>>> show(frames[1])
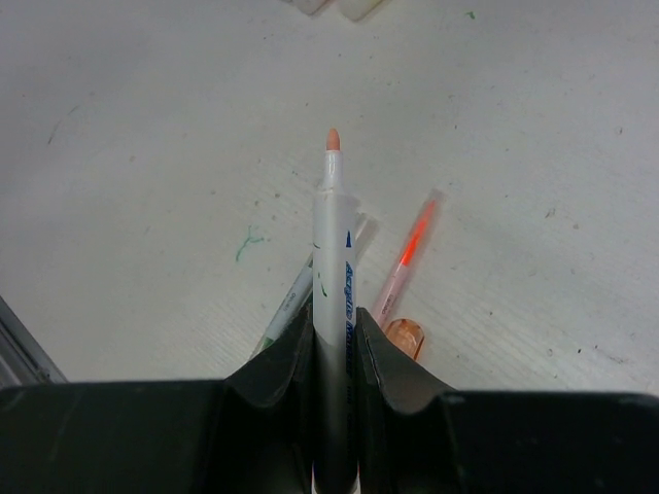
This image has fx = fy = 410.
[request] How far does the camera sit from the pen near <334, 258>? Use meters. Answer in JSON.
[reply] {"value_m": 0.117}
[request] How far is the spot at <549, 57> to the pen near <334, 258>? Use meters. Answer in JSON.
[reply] {"value_m": 0.236}
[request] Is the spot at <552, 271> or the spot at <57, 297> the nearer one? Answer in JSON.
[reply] {"value": "spot at <552, 271>"}
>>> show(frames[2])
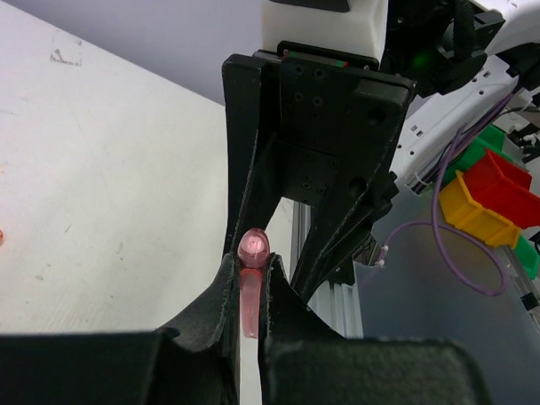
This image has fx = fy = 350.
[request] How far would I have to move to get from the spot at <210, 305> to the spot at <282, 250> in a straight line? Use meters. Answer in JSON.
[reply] {"value_m": 0.421}
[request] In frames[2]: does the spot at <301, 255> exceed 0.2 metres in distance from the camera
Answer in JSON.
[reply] {"value": false}
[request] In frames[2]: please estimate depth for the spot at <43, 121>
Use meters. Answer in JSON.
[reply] {"value_m": 0.472}
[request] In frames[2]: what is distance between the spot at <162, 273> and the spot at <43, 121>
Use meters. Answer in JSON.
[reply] {"value_m": 0.274}
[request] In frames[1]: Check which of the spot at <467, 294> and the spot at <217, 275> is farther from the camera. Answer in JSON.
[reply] {"value": "spot at <217, 275>"}
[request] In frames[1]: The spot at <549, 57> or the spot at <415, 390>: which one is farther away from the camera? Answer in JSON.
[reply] {"value": "spot at <549, 57>"}
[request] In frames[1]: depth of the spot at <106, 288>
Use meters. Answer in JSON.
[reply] {"value_m": 0.289}
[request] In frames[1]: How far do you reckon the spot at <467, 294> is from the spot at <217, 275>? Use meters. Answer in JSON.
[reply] {"value_m": 0.159}
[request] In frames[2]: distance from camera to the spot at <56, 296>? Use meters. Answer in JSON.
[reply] {"value_m": 0.334}
